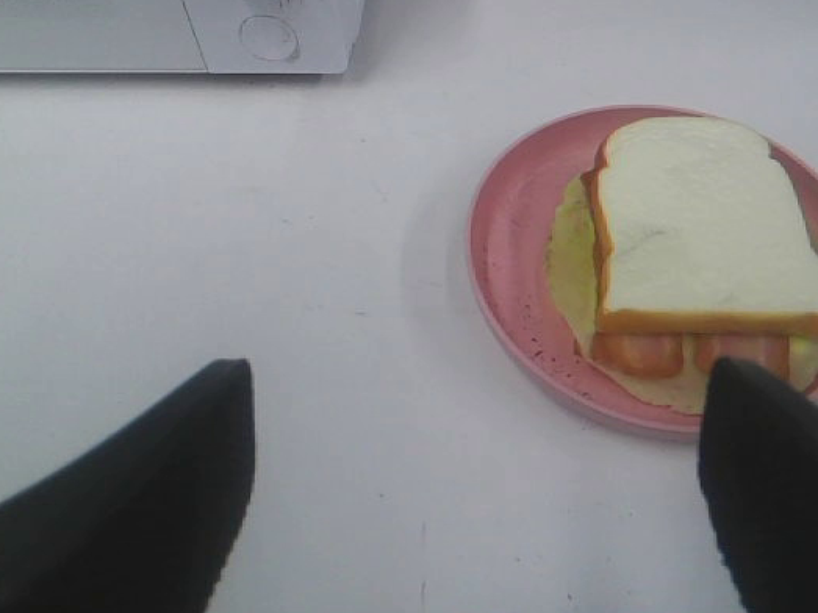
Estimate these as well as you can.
find the forward offset of the round pink plate near x=504, y=260 from the fingertips along the approach axis
Roughly is fine.

Approx. 29cm.

Determine the left-right offset of the sandwich near x=703, y=244 from the fingertips. Roughly is fine.

About 11cm to the right.

how far is the sandwich near x=703, y=244 in front of gripper along the direction its pointing
Roughly is fine.

25cm from the fingertips.

In this picture, the round pink plate near x=504, y=260 is left of the gripper or right?

The round pink plate near x=504, y=260? right.

